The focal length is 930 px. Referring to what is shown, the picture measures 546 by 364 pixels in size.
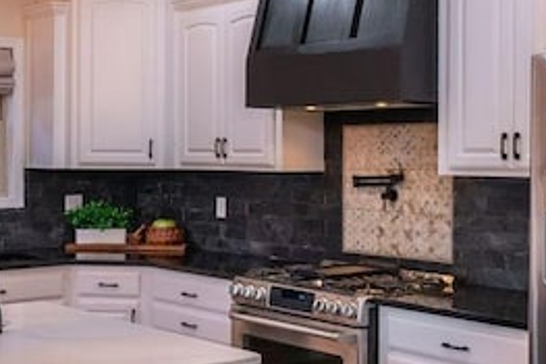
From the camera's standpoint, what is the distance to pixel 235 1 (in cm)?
465

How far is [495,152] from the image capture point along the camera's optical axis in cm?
362

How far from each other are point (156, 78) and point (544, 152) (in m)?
2.46

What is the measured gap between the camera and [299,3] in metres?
4.23

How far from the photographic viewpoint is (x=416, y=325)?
3606mm

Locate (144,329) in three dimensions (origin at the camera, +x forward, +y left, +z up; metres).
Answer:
(2.86, 0.40, -0.46)

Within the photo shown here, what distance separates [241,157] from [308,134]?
13.8 inches

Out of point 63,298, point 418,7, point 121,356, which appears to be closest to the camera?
point 121,356

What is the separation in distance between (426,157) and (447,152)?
1.50ft

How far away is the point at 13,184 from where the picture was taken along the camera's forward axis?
202 inches

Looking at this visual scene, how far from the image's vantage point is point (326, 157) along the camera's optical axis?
463 cm

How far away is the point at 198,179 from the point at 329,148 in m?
0.99

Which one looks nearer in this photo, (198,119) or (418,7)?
(418,7)

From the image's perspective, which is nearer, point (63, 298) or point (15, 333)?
point (15, 333)

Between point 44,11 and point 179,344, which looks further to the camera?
point 44,11

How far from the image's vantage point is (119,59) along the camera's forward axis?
492cm

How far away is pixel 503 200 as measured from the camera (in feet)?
13.0

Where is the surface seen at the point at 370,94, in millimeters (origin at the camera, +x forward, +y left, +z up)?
(3834, -382, 351)

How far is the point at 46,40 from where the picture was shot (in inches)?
197

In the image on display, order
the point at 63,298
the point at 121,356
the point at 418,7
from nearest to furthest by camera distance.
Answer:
the point at 121,356 → the point at 418,7 → the point at 63,298

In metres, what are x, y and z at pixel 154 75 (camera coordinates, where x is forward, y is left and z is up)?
(4.93, 0.63, 0.57)

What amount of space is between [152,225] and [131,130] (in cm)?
61

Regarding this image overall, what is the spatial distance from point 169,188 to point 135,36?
999mm
